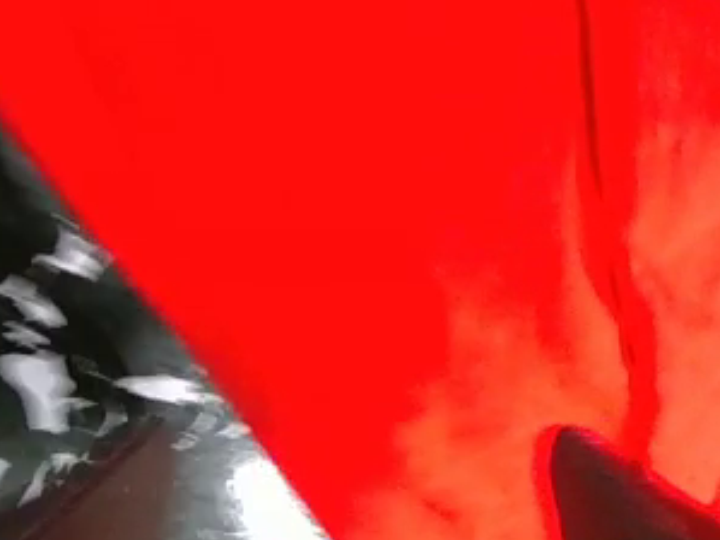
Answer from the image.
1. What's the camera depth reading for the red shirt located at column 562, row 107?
That's 163 mm.
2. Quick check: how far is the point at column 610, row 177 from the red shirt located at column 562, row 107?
approx 18 mm
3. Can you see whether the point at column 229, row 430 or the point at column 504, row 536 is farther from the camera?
The point at column 504, row 536 is further away.
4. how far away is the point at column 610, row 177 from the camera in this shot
It's 172 mm away.
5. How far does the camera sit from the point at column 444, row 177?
It's roughly 158 mm from the lens.
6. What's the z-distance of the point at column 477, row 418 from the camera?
Maybe 183 mm.
